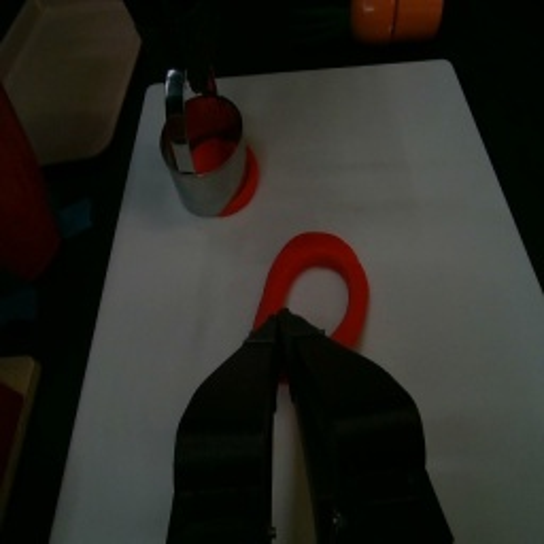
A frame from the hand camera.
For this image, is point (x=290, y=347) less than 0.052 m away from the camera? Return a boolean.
False
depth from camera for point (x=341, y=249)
0.195 m
